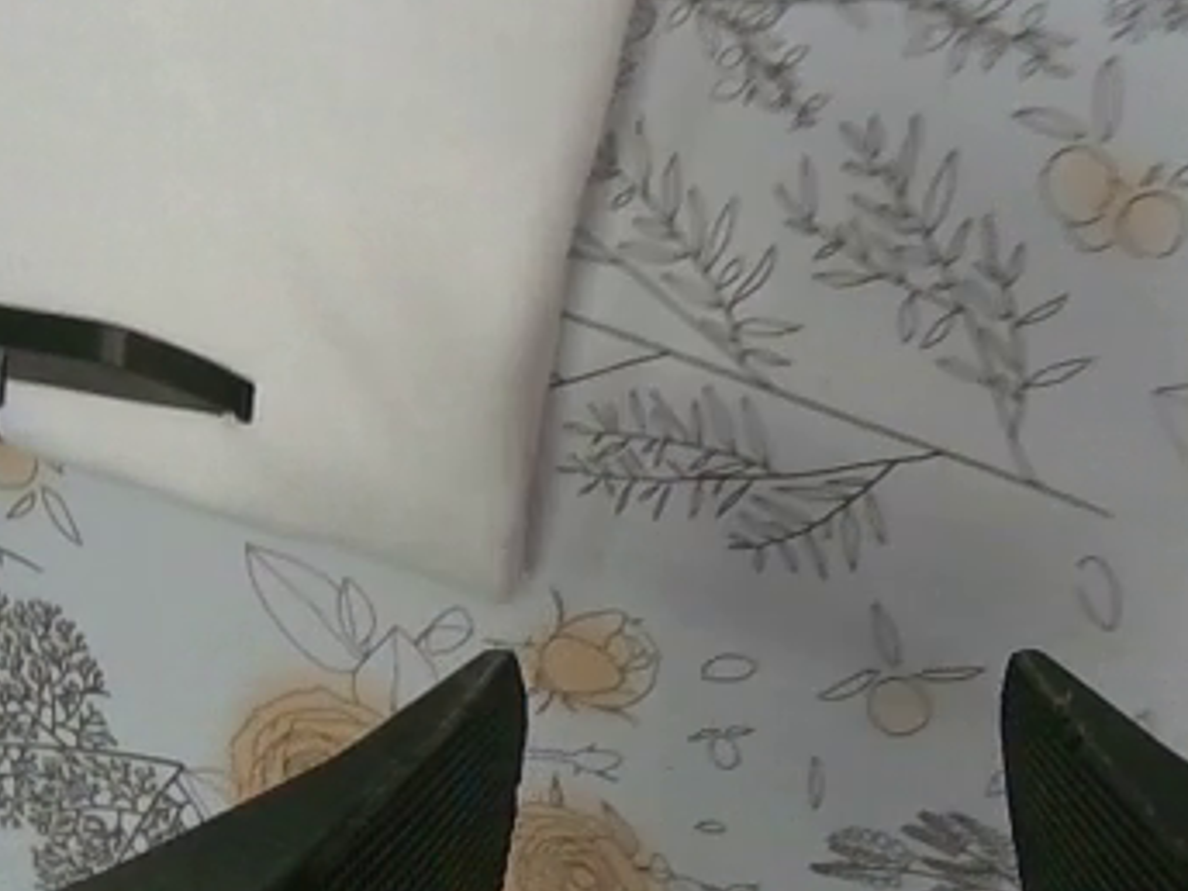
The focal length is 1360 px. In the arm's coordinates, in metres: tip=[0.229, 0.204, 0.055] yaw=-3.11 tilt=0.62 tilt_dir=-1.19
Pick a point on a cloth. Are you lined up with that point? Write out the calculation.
Cloth: at (174, 1)
Going straight down, the gripper lands at: (841, 554)
Gap right in the image ≈ -0.096 m
Gap up in the image ≈ 0.075 m
Image right, in the arm's axes = (cos(yaw), sin(yaw)) = (cos(-3.11), sin(-3.11)) = (-1.000, -0.032)
Image up, in the arm's axes = (-sin(yaw), cos(yaw)) = (0.032, -1.000)
Move = gap right × image right + gap up × image up = -0.096 × (-1.000, -0.032) + 0.075 × (0.032, -1.000) = (0.098, -0.072) m
New position = tip + move = (0.229, 0.204) + (0.098, -0.072) = (0.327, 0.132) m
Distance to move = √(0.098² + (-0.072)²) = 0.122 m
Lined up (within 0.02 m)? 0.122 ≥ 0.02, so no
